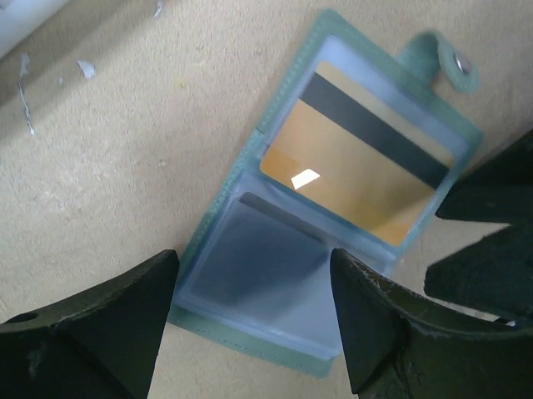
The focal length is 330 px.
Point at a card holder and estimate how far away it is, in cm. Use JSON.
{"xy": [356, 151], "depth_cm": 15.2}
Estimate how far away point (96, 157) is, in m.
0.136
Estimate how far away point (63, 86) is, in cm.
12.7
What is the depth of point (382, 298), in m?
0.087
